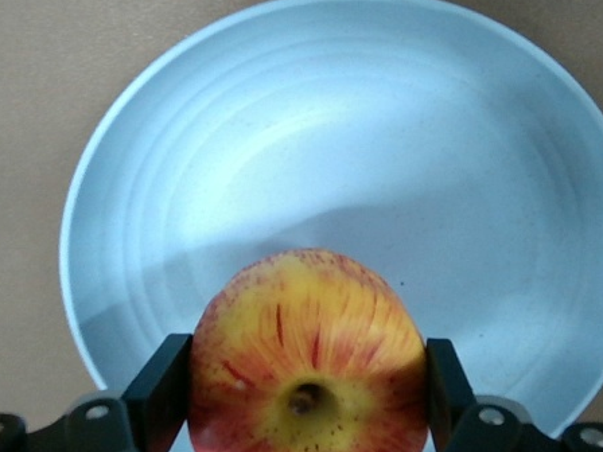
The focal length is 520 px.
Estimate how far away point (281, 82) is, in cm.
17.7
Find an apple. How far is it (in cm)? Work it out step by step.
Location: (306, 406)
Endpoints: (190, 373), (424, 373)
Apparent span = 424 - 190 = 234 px
True span ≈ 6.1 cm
Depth = focal length * true span / apparent span = 520 * 6.1 / 234 = 13.6 cm
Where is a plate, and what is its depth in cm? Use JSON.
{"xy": [386, 128], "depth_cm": 18.5}
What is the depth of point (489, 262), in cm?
20.0
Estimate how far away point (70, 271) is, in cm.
17.6
